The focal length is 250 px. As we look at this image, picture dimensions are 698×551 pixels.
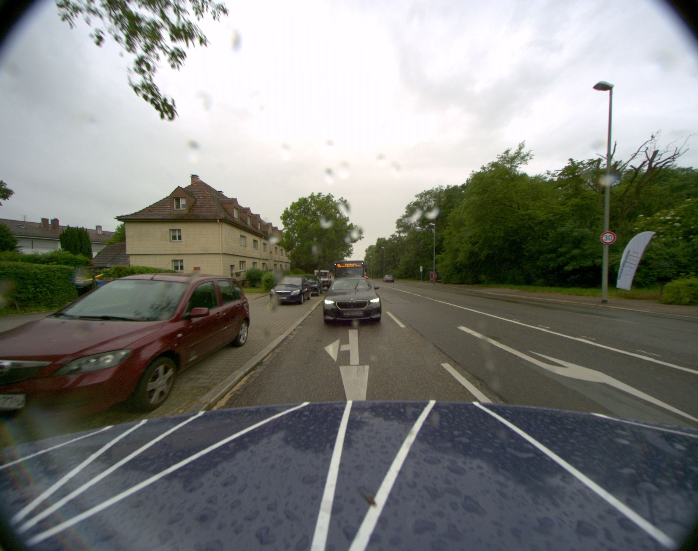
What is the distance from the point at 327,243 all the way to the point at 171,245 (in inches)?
528

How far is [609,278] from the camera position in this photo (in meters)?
17.9

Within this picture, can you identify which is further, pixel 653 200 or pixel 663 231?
pixel 653 200

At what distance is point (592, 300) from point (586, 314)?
554 cm

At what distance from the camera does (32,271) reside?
34.2ft

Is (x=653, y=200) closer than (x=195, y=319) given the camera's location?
No

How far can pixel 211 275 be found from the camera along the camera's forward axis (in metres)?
21.9

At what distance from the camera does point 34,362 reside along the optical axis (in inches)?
88.1

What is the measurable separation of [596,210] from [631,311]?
49.3 ft

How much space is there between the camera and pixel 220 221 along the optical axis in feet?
67.9

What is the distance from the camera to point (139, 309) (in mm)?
4087

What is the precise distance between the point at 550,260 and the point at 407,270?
47.5m

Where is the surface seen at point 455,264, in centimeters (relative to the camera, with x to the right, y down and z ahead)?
(1620, -218, 3782)

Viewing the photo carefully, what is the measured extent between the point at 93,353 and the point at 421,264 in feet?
183

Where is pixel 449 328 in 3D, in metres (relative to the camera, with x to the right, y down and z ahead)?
(2.94, 1.50, 7.25)

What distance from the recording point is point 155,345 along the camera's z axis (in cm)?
282

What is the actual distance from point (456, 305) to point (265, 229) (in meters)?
29.4

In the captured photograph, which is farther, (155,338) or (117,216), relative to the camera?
(117,216)

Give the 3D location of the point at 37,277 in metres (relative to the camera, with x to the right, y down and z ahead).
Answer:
(-13.39, -0.03, 10.47)

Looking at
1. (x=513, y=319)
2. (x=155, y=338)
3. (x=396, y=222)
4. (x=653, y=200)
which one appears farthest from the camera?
(x=396, y=222)

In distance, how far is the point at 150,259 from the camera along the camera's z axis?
69.3 feet

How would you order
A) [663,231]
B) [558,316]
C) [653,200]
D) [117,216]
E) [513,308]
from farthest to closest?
[653,200], [117,216], [663,231], [513,308], [558,316]

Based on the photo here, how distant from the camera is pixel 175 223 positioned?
20925 mm
